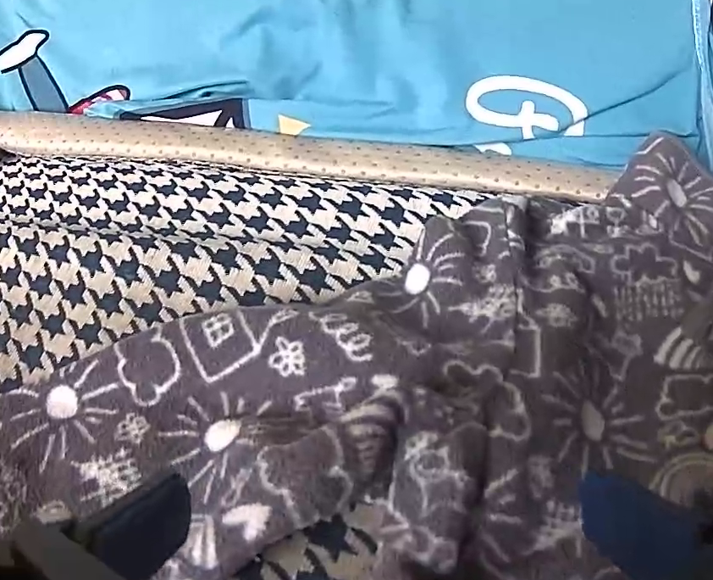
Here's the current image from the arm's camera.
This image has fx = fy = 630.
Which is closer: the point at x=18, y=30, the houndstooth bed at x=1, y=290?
houndstooth bed at x=1, y=290
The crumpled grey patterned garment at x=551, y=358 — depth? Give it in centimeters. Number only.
22.9
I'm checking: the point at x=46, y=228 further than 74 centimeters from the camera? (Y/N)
N
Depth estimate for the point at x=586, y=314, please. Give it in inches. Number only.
10.1
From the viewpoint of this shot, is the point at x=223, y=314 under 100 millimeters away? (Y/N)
N
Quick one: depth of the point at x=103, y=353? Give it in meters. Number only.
0.258
